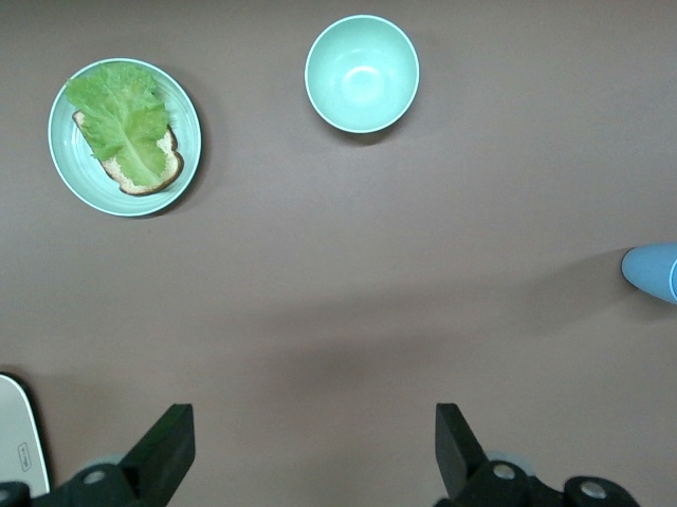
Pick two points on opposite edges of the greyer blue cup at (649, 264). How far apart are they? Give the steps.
Real span: about 6.3 cm
Endpoints: (649, 244), (649, 294)
Span in pixels = 294 - 244 = 50 px
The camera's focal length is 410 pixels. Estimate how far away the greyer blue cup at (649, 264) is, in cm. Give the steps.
Distance from the camera = focal length * real span / span in pixels = 410 * 6.3 / 50 = 51.7 cm
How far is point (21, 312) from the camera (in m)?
0.589
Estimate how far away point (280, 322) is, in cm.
57.9
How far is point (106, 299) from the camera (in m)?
0.583
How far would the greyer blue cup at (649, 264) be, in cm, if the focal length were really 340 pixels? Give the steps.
Distance from the camera = focal length * real span / span in pixels = 340 * 6.3 / 50 = 42.8 cm
